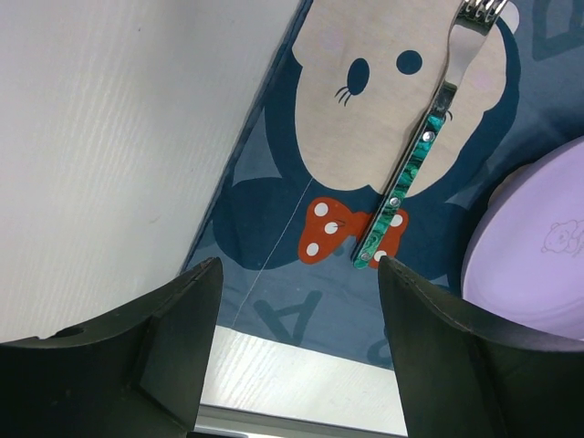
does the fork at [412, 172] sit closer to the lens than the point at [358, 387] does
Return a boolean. true
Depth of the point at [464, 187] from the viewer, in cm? 24.8
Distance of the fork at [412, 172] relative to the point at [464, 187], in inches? 1.9
